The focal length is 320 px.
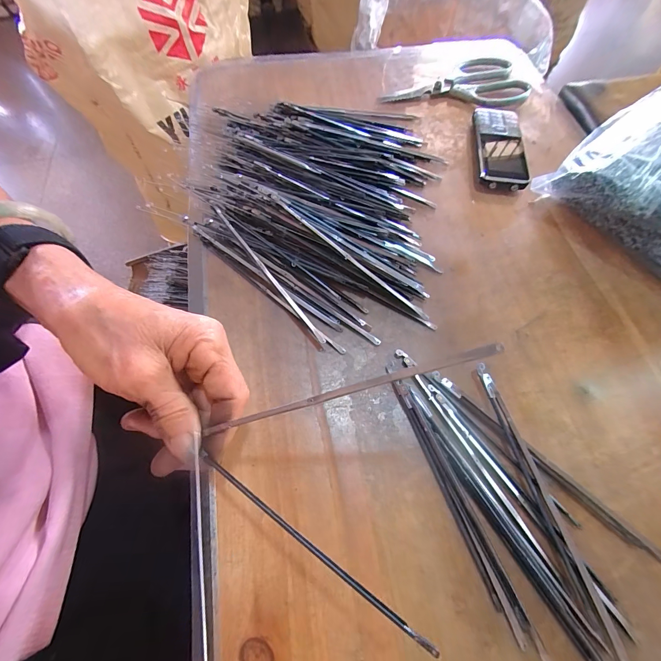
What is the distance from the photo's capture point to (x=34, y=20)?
0.46 m

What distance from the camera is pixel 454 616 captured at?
0.20 metres

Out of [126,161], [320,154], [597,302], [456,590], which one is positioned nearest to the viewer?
[456,590]

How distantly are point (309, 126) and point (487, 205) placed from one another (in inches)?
8.59

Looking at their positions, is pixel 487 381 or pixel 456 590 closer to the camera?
pixel 456 590

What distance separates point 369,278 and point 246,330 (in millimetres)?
120

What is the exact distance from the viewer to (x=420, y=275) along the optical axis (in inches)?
11.79

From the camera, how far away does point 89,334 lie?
0.547ft

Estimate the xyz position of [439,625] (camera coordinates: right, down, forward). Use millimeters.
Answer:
(67, 182, 197)

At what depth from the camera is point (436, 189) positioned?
1.154 ft

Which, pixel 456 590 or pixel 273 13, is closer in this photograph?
pixel 456 590

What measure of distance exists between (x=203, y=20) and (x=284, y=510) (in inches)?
31.02

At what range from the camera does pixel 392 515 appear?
0.22 meters

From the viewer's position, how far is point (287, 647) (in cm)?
19.1

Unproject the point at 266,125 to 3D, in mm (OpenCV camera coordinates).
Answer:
(-73, -234, 365)

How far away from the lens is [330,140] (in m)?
0.36

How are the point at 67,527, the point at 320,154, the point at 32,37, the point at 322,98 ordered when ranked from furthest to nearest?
the point at 32,37 > the point at 322,98 > the point at 320,154 > the point at 67,527

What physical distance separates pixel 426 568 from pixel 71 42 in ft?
2.62

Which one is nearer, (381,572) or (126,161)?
(381,572)

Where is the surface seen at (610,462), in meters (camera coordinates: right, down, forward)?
(0.209, 0.099, 0.239)

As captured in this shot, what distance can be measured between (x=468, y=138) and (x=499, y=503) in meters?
0.39

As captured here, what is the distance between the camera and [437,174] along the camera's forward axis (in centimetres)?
36.1

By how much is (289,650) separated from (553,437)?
0.757 feet
